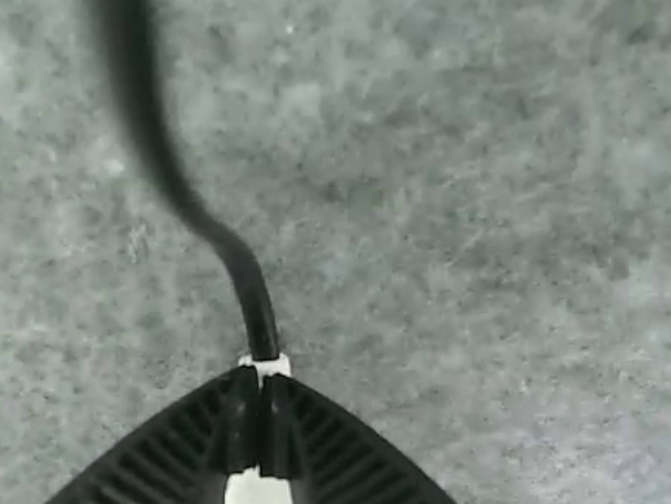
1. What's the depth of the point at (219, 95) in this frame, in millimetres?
Looks like 110 millimetres.
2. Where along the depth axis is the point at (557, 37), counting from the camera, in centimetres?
It's 11.2 centimetres away.
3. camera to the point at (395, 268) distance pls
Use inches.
4.8 inches from the camera.
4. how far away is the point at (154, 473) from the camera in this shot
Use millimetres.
Somewhere near 95 millimetres.
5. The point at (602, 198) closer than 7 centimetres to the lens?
Nope.
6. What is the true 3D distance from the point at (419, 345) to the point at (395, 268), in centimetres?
Straight line: 1.7 centimetres.
